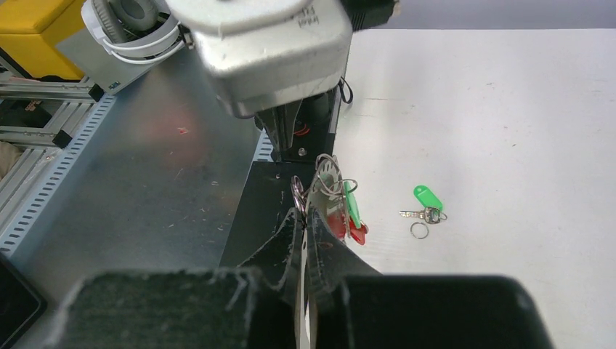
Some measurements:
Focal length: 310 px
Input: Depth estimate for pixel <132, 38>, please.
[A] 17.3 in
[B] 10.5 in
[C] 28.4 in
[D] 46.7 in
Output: [C]
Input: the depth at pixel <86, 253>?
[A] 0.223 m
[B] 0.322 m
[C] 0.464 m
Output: [C]
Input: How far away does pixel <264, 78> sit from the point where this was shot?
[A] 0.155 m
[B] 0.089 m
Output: [B]
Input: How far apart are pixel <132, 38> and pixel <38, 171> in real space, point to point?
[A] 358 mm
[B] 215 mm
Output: [A]
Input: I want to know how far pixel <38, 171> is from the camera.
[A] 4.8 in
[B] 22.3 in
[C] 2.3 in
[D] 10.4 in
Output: [B]
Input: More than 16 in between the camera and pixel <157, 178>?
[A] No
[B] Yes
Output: [B]
